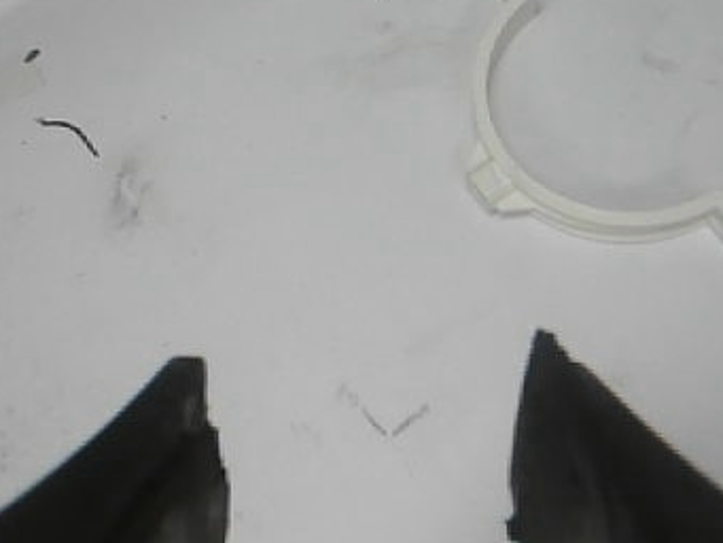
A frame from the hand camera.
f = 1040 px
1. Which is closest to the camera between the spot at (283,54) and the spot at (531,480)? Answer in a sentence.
In the comparison between the spot at (283,54) and the spot at (531,480), the closer to the camera is the spot at (531,480).
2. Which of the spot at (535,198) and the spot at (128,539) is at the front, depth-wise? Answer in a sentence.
In the comparison between the spot at (535,198) and the spot at (128,539), the closer to the camera is the spot at (128,539).
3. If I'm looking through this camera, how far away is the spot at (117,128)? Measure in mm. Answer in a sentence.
The spot at (117,128) appears at a camera distance of 445 mm.
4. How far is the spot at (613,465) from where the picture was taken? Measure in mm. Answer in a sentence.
From the lens, the spot at (613,465) is about 94 mm away.
